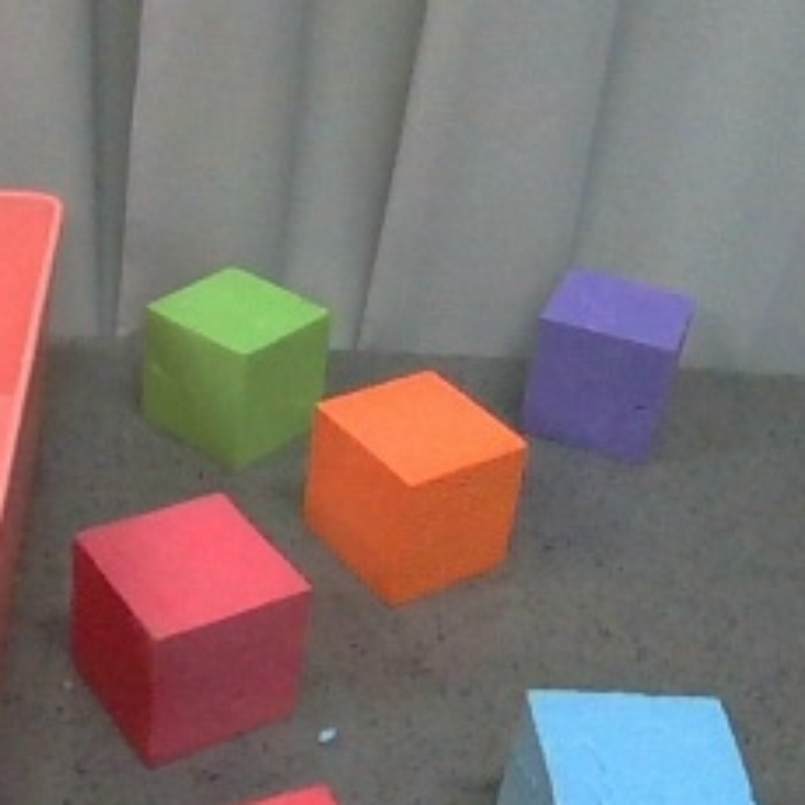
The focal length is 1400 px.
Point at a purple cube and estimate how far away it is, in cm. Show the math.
Pixel: (610, 334)
Endpoints: (579, 447), (626, 282)
Span in the image = sqrt((626 - 579)^2 + (447 - 282)^2) = 172 px
Actual span ≈ 8.1 cm
Depth = focal length * actual span / span in the image = 1400 * 8.1 / 172 = 65.9 cm
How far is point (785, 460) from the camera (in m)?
0.674
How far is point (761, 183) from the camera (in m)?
0.682
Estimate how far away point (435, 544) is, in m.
0.556
